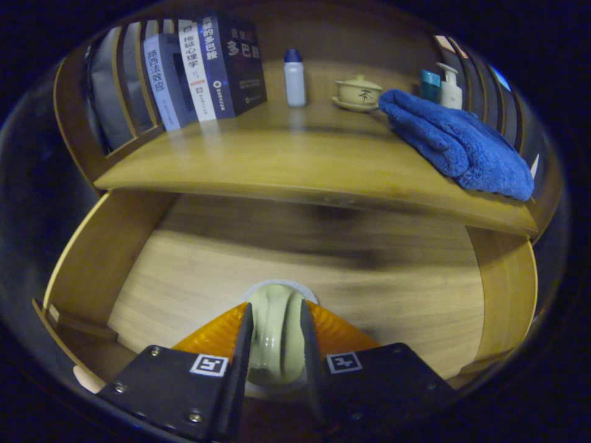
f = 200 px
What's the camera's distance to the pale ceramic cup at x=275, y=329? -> Close to 11.2 centimeters.
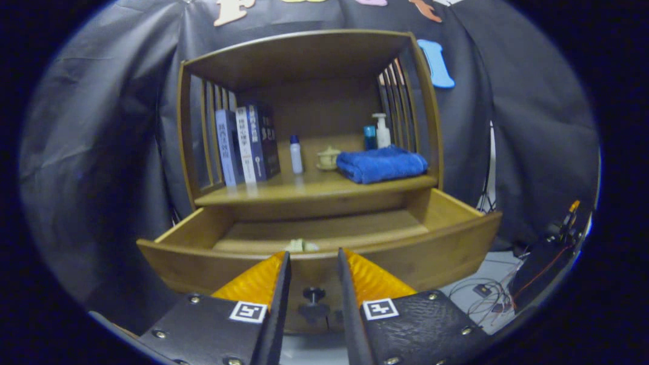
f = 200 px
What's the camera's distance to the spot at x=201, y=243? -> Close to 33.7 centimeters.
